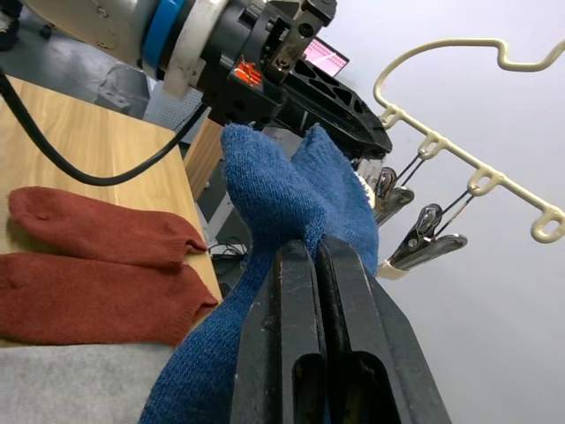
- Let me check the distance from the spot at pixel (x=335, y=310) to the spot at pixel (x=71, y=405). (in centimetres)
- around 23.8 centimetres
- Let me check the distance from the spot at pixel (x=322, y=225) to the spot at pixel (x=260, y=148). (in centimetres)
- around 3.2 centimetres
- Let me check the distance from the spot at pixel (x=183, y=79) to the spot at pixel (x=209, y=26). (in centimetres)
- around 2.8 centimetres
